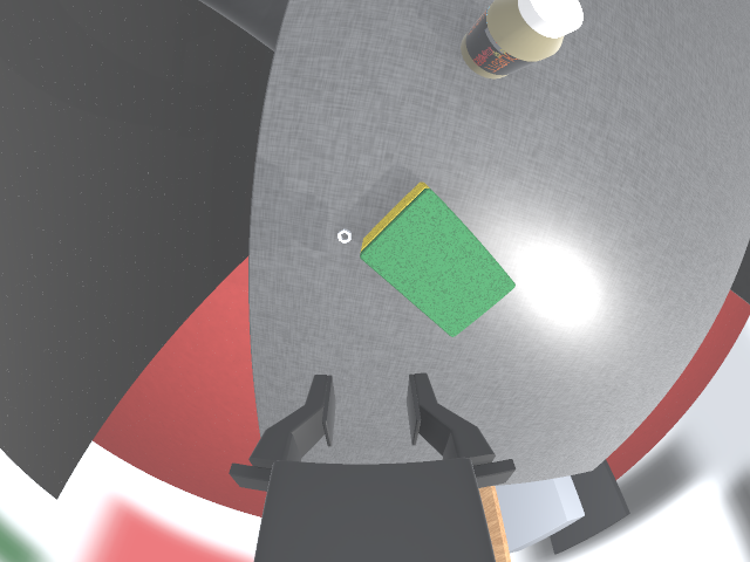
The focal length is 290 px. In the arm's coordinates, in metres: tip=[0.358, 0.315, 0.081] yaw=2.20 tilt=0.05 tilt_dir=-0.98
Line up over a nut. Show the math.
Nut: pixel (345, 240)
Going straight down, the gripper lands at: (376, 281)
Gap right in the picture ≈ -0.024 m
Gap up in the picture ≈ 0.038 m
Picture right, in the arm's axes = (cos(yaw), sin(yaw)) = (cos(2.20), sin(2.20)) = (-0.589, 0.808)
Picture up, in the arm's axes = (-sin(yaw), cos(yaw)) = (-0.808, -0.589)
Move = gap right × picture right + gap up × picture up = -0.024 × (-0.589, 0.808) + 0.038 × (-0.808, -0.589) = (-0.017, -0.042) m
Goal = tip + move = (0.358, 0.315) + (-0.017, -0.042) = (0.341, 0.273) m
Length of the move = √((-0.017)² + (-0.042)²) = 0.045 m
Lined up before the move (within 0.02 m)? 0.045 ≥ 0.02, so no
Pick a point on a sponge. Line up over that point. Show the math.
Sponge: pixel (435, 261)
Going straight down, the gripper lands at: (376, 281)
Gap right in the picture ≈ 0.042 m
Gap up in the picture ≈ 0.035 m
Picture right, in the arm's axes = (cos(yaw), sin(yaw)) = (cos(2.20), sin(2.20)) = (-0.589, 0.808)
Picture up, in the arm's axes = (-sin(yaw), cos(yaw)) = (-0.808, -0.589)
Move = gap right × picture right + gap up × picture up = 0.042 × (-0.589, 0.808) + 0.035 × (-0.808, -0.589) = (-0.053, 0.013) m
Goal = tip + move = (0.358, 0.315) + (-0.053, 0.013) = (0.305, 0.328) m
Length of the move = √((-0.053)² + 0.013²) = 0.055 m
Lined up before the move (within 0.02 m)? 0.055 ≥ 0.02, so no
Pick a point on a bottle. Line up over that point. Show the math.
Bottle: pixel (518, 34)
Going straight down, the gripper lands at: (376, 281)
Gap right in the picture ≈ 0.073 m
Gap up in the picture ≈ 0.179 m
Picture right, in the arm's axes = (cos(yaw), sin(yaw)) = (cos(2.20), sin(2.20)) = (-0.589, 0.808)
Picture up, in the arm's axes = (-sin(yaw), cos(yaw)) = (-0.808, -0.589)
Move = gap right × picture right + gap up × picture up = 0.073 × (-0.589, 0.808) + 0.179 × (-0.808, -0.589) = (-0.188, -0.046) m
Goal = tip + move = (0.358, 0.315) + (-0.188, -0.046) = (0.170, 0.269) m
Length of the move = √((-0.188)² + (-0.046)²) = 0.194 m
Lined up before the move (within 0.02 m)? 0.194 ≥ 0.02, so no
